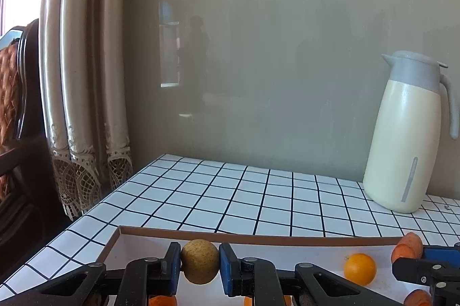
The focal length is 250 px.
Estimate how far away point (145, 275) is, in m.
0.087
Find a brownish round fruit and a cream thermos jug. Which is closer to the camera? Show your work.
Brownish round fruit: at (199, 253), depth ≈ 13.2 cm
Cream thermos jug: at (407, 129), depth ≈ 28.5 cm
Depths: 13.2 < 28.5
Answer: brownish round fruit
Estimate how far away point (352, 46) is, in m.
0.362
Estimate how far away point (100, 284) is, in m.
0.084
